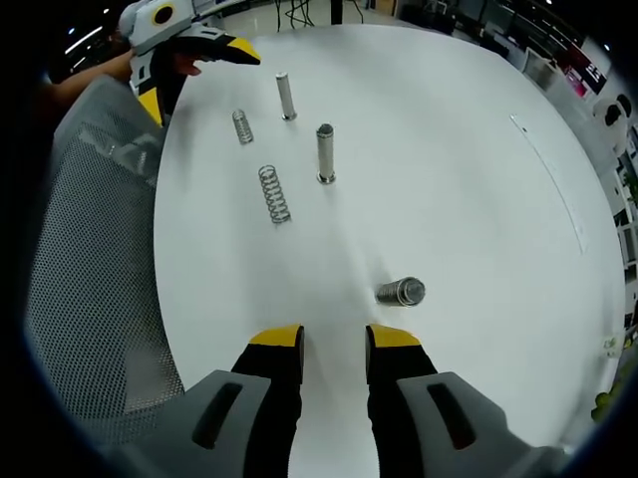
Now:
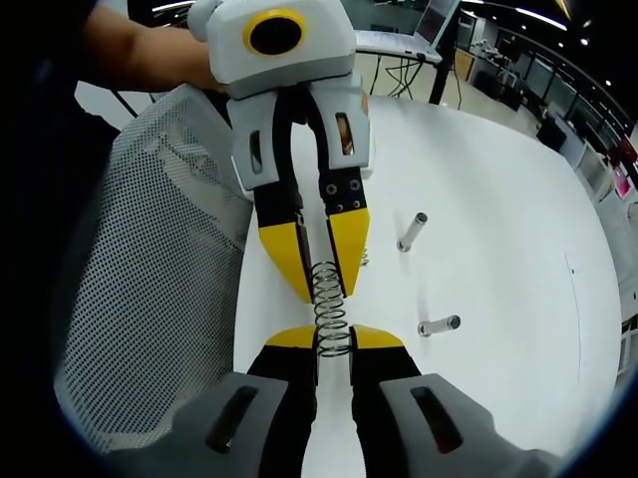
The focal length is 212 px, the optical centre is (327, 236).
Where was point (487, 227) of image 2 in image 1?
[395, 90]
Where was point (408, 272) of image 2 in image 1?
[301, 135]
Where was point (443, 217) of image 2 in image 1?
[337, 91]
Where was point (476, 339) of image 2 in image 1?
[408, 182]
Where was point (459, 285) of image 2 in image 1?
[365, 134]
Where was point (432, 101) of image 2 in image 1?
[334, 22]
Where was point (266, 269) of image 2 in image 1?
[175, 182]
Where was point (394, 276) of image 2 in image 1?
[286, 142]
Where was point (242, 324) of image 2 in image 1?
[160, 235]
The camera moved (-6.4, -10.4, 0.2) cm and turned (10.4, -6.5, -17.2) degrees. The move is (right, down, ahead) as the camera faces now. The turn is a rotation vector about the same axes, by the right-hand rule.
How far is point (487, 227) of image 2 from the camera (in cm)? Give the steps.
In image 1: (395, 90)
Lens distortion: too large to triangulate
Estimated depth ≈ 24.2 cm
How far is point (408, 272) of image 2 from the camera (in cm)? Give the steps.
In image 1: (301, 135)
Lens distortion: too large to triangulate
Estimated depth ≈ 21.3 cm
